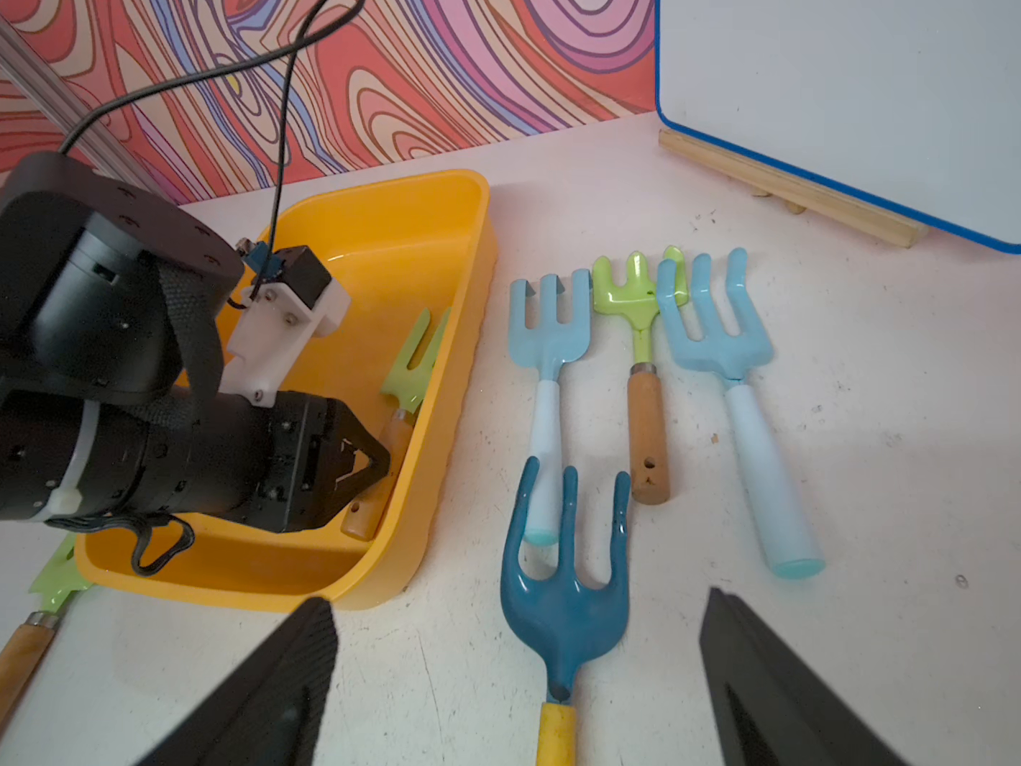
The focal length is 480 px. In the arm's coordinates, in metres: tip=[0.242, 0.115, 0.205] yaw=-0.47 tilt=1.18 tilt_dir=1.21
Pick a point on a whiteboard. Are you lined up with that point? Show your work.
Whiteboard: at (944, 64)
Going straight down, the gripper lands at: (632, 723)
Gap right in the image ≈ 0.214 m
Gap up in the image ≈ 0.254 m
Image right, in the arm's axes = (cos(yaw), sin(yaw)) = (cos(-0.47), sin(-0.47)) = (0.892, -0.453)
Image up, in the arm's axes = (-sin(yaw), cos(yaw)) = (0.453, 0.892)
Move = gap right × image right + gap up × image up = 0.214 × (0.892, -0.453) + 0.254 × (0.453, 0.892) = (0.306, 0.130) m
New position = tip + move = (0.242, 0.115) + (0.306, 0.130) = (0.548, 0.245) m
Length of the move = √(0.306² + 0.130²) = 0.332 m
Lined up (within 0.02 m)? 0.332 ≥ 0.02, so no
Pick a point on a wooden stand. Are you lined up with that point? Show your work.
Wooden stand: at (804, 195)
Going straight down, the gripper lands at: (632, 723)
Gap right in the image ≈ 0.168 m
Gap up in the image ≈ 0.285 m
Image right, in the arm's axes = (cos(yaw), sin(yaw)) = (cos(-0.47), sin(-0.47)) = (0.892, -0.453)
Image up, in the arm's axes = (-sin(yaw), cos(yaw)) = (0.453, 0.892)
Move = gap right × image right + gap up × image up = 0.168 × (0.892, -0.453) + 0.285 × (0.453, 0.892) = (0.279, 0.178) m
New position = tip + move = (0.242, 0.115) + (0.279, 0.178) = (0.521, 0.293) m
Length of the move = √(0.279² + 0.178²) = 0.331 m
Lined up (within 0.02 m)? 0.331 ≥ 0.02, so no
